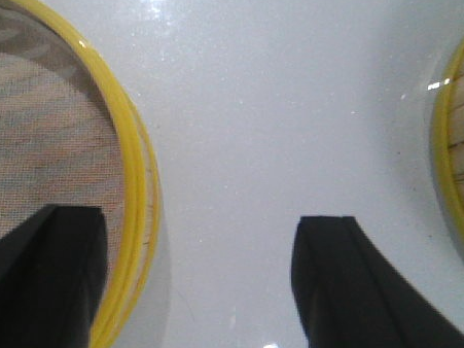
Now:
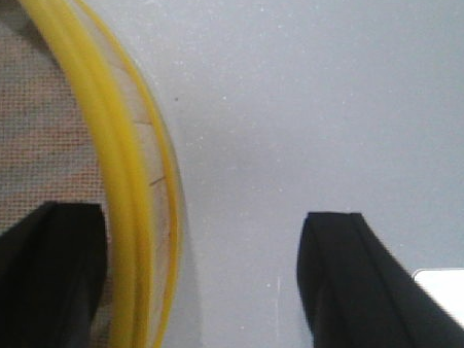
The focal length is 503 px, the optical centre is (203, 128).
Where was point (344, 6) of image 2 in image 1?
[259, 69]
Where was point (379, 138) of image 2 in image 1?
[282, 148]
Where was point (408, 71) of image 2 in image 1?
[299, 108]
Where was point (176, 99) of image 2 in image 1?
[156, 124]
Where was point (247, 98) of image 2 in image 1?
[201, 123]
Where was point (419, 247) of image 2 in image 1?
hidden
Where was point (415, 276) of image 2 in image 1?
hidden
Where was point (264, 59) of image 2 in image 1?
[212, 100]
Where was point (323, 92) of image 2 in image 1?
[248, 120]
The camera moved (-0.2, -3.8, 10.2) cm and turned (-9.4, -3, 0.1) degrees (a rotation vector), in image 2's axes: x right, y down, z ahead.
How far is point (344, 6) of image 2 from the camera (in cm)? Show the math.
In image 1: (259, 69)
Lens distortion: small
Corrected for the turn = (259, 69) rotated by (9.4, 3, -0.1) degrees = (288, -18)
Shift in x = 288 - 344 = -56 px
Pixels from centre = 288 - 203 = 85 px
Depth = (focal length * move right - pixels from centre * move ahead) / shift = (503 * (-0.2) - 85 * 10.2) / (-56) = (-100.6 - 867) / (-56) = -967.6 / (-56) = 17.3 cm
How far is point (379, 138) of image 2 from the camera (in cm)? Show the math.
In image 1: (282, 148)
Lens distortion: small
Corrected for the turn = (282, 148) rotated by (9.4, 3, -0.1) degrees = (310, 65)
Shift in y = 65 - 138 = -73 px
Pixels from centre = 65 - 128 = -63 px
Depth = (focal length * move down - pixels from centre * move ahead) / shift = (503 * (-3.8) - (-63) * 10.2) / (-73) = (-1911.4 - (-642.6)) / (-73) = -1268.8 / (-73) = 17.4 cm
